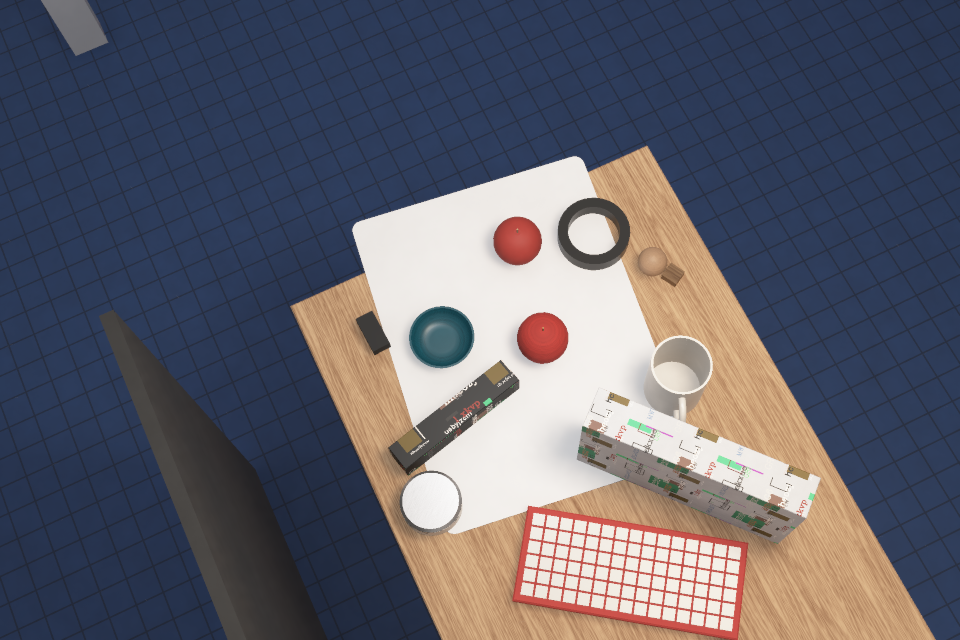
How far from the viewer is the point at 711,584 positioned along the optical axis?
5.617 feet

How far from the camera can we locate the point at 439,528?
1.729m

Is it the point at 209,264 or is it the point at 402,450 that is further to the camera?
the point at 209,264

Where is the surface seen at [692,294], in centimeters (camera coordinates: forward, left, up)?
(186.7, -30.9, 3.7)

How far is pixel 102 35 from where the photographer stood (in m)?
2.845

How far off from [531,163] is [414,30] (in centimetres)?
42.0

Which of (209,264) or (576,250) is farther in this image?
(209,264)

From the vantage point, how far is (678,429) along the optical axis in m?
1.605

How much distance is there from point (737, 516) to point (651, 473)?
0.428 feet

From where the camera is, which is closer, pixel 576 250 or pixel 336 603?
pixel 576 250

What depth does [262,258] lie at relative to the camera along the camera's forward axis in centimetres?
269.4

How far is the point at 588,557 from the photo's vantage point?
5.663ft

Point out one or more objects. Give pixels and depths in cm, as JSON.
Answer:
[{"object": "block", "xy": [672, 274], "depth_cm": 186.4}]

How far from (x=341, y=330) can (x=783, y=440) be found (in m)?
0.648

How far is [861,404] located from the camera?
254.9cm

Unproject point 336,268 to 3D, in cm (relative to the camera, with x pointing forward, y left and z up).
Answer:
(268.1, 30.0, 10.8)

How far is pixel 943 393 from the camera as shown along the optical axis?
8.369 ft

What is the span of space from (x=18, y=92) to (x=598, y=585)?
184.7 centimetres
